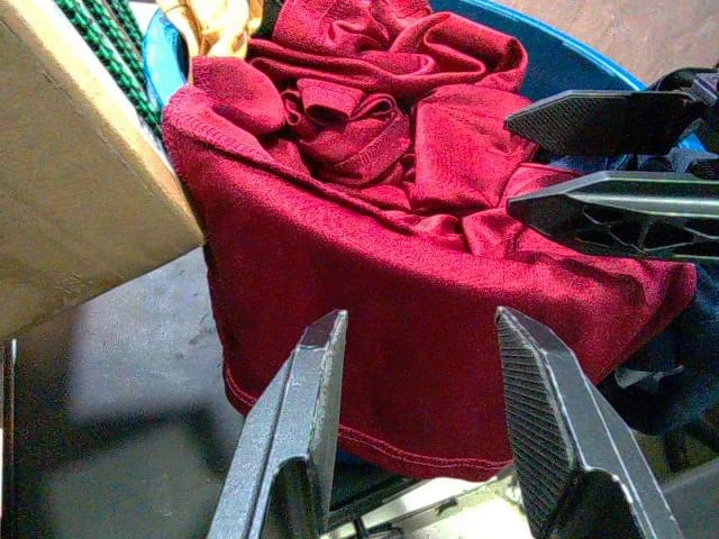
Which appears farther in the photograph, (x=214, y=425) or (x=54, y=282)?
(x=214, y=425)

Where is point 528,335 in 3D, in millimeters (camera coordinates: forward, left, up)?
(91, -32, -13)

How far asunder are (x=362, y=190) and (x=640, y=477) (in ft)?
0.62

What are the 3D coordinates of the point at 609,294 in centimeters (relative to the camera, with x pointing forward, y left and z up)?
(15.7, -8.4, -0.9)

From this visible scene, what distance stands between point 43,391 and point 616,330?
38.2 centimetres

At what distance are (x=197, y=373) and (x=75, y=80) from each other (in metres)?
0.29

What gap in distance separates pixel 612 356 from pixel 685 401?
0.170 ft

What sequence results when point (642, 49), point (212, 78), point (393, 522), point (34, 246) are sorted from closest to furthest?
point (34, 246)
point (212, 78)
point (393, 522)
point (642, 49)

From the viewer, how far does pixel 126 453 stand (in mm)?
328

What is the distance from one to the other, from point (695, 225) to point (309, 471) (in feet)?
0.45

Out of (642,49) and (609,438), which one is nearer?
(609,438)

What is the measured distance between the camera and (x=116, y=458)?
324 millimetres

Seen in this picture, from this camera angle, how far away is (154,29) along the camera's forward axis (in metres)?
0.19

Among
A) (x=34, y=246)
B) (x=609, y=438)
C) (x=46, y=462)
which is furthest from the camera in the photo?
(x=46, y=462)

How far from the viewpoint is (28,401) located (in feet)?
1.09

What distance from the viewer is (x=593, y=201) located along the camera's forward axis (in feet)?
0.47

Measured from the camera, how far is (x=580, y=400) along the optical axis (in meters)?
0.07

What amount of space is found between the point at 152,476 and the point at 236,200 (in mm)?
258

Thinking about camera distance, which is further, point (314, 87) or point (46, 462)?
point (46, 462)

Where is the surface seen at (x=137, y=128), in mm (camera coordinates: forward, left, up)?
(151, 76, 47)

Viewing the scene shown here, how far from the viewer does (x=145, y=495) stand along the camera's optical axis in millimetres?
313

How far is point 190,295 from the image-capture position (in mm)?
421

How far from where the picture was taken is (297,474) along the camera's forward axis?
67 millimetres
